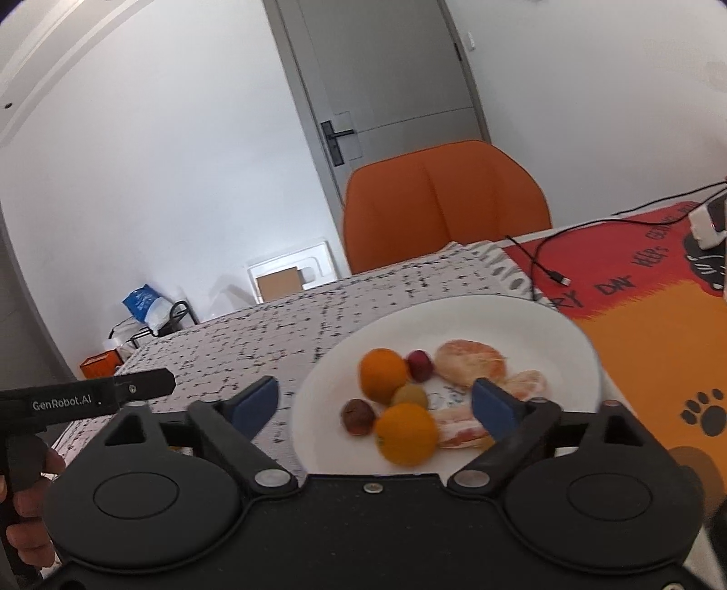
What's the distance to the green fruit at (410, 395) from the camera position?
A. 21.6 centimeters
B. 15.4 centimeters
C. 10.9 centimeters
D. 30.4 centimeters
A. 21.6 centimeters
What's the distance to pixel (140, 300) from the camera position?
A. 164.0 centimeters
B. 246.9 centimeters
A. 164.0 centimeters
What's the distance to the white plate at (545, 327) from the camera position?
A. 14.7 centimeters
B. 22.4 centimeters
B. 22.4 centimeters
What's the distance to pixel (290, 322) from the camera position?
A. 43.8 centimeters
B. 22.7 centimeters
A. 43.8 centimeters
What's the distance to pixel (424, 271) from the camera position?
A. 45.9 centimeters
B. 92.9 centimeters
A. 45.9 centimeters
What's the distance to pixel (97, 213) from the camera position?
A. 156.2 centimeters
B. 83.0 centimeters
A. 156.2 centimeters
